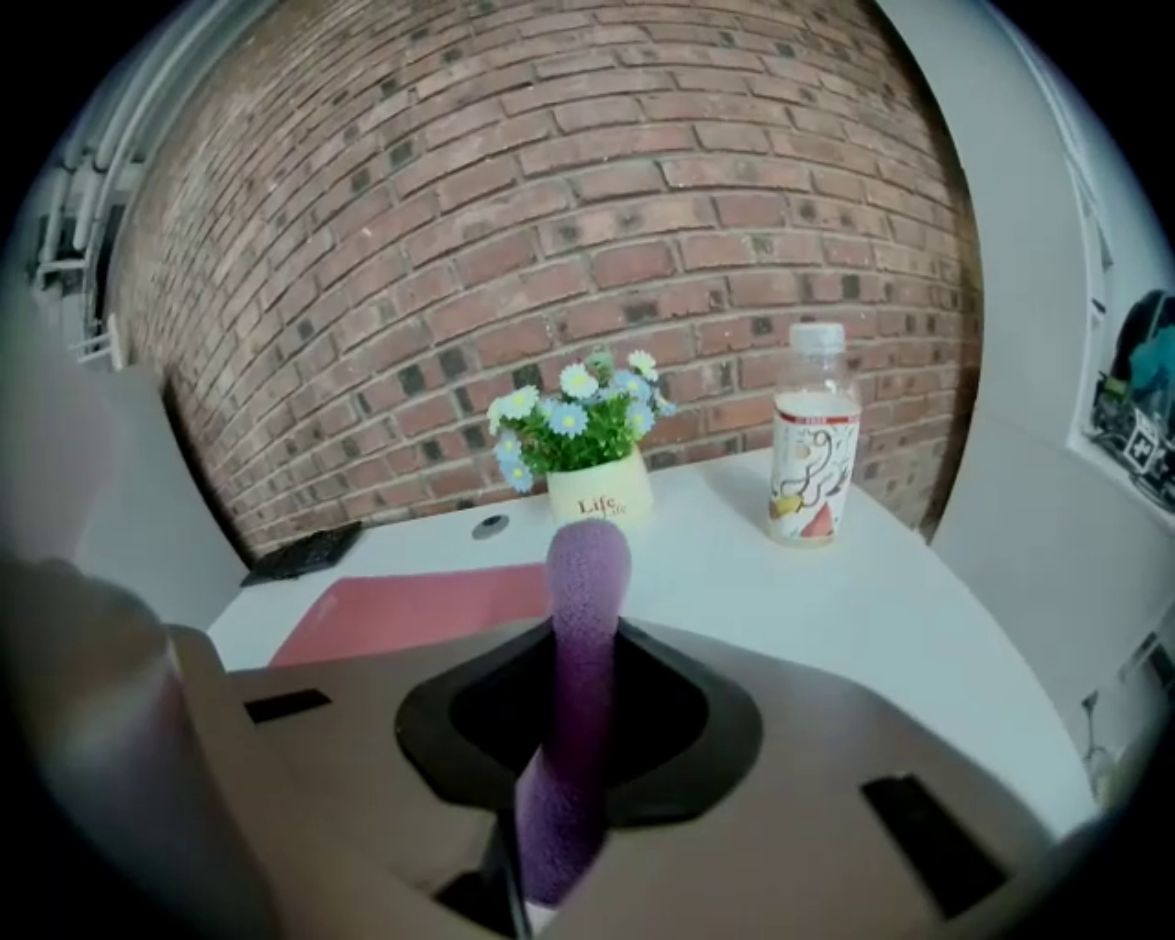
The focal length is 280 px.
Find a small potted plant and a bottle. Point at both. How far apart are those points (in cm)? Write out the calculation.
Small potted plant: at (606, 402), depth ~ 25.6 cm
Bottle: at (817, 399), depth ~ 15.8 cm
Gap in the image plane ~ 14.4 cm
Depth gap = 25.6 - 15.8 = 9.8 cm
Straight-line distance = sqrt(gap in the image plane**2 + depth gap**2) = sqrt(14.4**2 + 9.8**2) = 17.4 cm
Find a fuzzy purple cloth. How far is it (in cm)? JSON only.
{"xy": [590, 566], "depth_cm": 9.7}
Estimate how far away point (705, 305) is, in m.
0.326
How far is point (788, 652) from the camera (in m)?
0.143
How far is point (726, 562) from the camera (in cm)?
22.8
